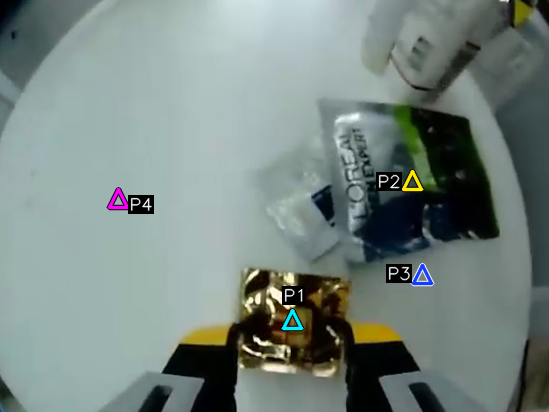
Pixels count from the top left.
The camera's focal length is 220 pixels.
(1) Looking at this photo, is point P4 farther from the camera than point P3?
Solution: Yes
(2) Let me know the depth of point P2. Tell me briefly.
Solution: Roughly 13.3 cm.
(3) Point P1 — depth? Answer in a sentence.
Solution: It's roughly 11.0 cm from the lens.
